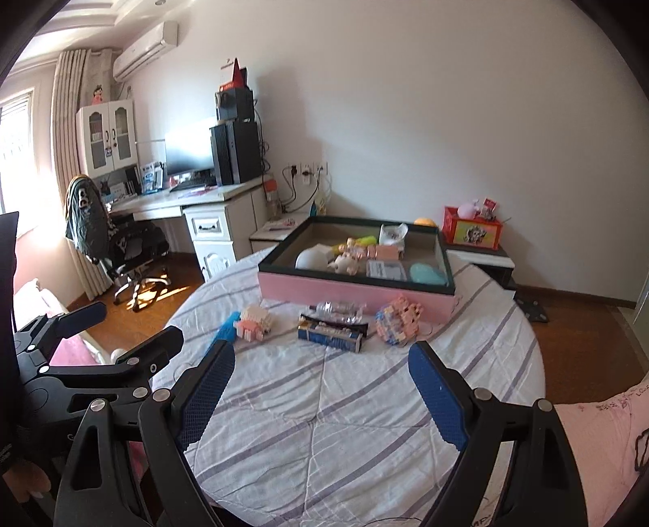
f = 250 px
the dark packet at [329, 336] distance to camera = 289 millimetres
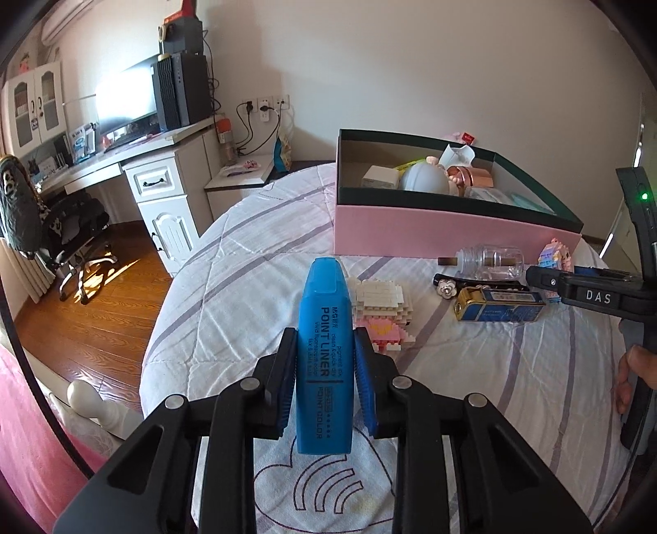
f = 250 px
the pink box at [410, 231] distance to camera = 187 millimetres
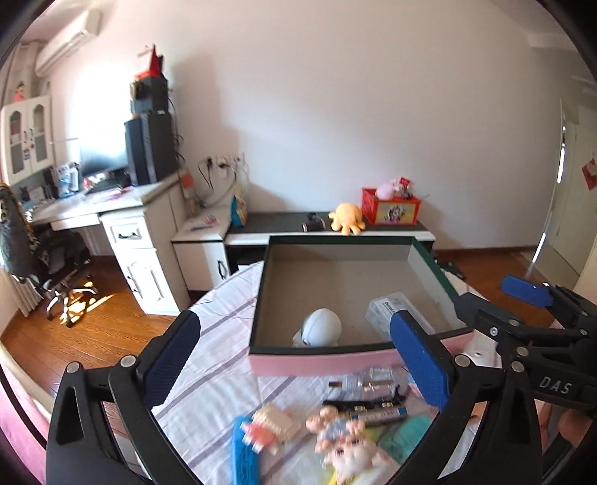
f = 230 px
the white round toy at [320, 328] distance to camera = 222 millimetres
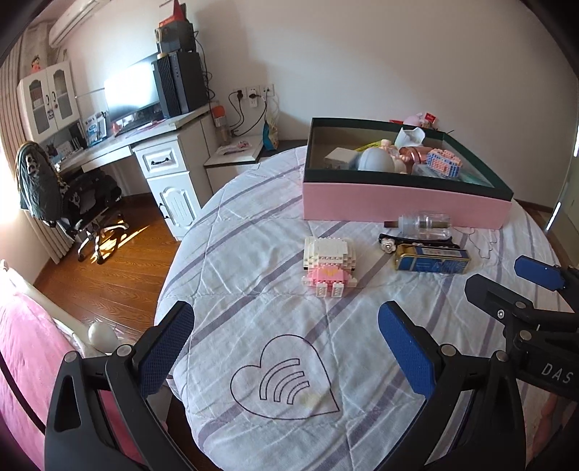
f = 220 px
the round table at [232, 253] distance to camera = 208 millimetres
